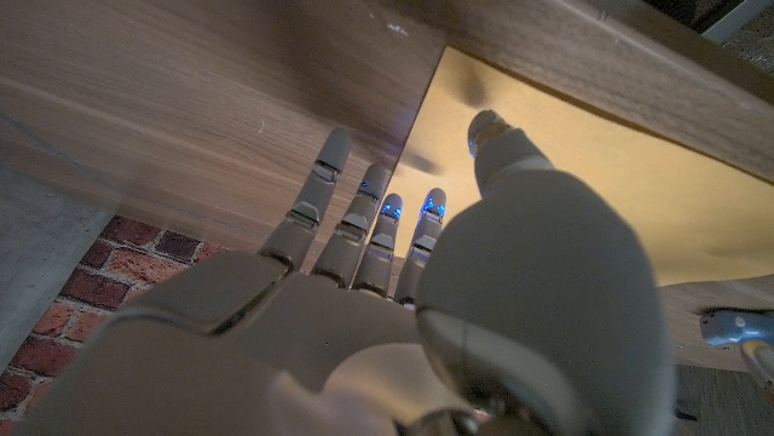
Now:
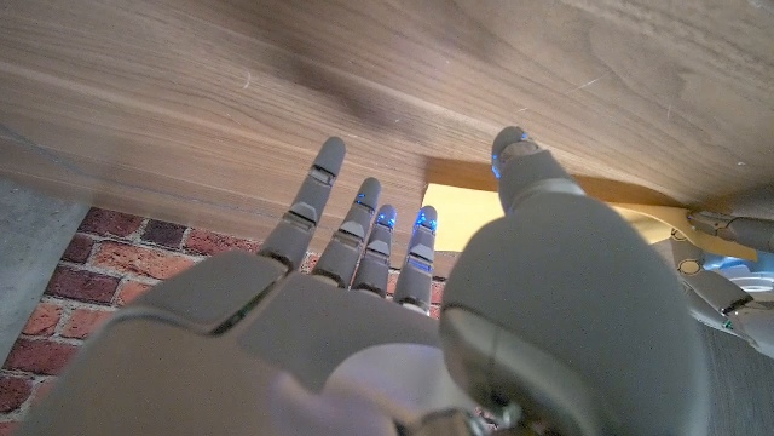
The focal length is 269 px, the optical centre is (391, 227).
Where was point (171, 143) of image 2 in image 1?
[190, 170]
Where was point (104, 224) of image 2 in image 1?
[124, 232]
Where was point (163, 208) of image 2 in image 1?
[179, 223]
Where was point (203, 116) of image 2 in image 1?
[220, 152]
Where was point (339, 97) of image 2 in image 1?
hidden
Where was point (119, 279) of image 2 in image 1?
[129, 286]
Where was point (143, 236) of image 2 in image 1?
[158, 246]
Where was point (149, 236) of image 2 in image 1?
[163, 247]
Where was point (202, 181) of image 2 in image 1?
[216, 204]
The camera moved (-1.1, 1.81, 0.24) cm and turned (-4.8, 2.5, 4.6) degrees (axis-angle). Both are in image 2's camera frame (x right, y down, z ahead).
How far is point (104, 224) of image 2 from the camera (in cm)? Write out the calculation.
Same point in image 1: (124, 232)
Lens distortion: small
With the camera's turn undone = (124, 232) rotated by (4.8, -2.5, -4.6) degrees = (100, 232)
Parallax in y = 232 − 224 = 8 px, too small to triangulate
Depth by eye ≈ 63.3 cm
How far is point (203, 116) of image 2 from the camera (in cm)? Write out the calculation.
Same point in image 1: (220, 152)
Lens distortion: small, but non-square pixels can throw off triangulation
Depth by eye ≈ 23.9 cm
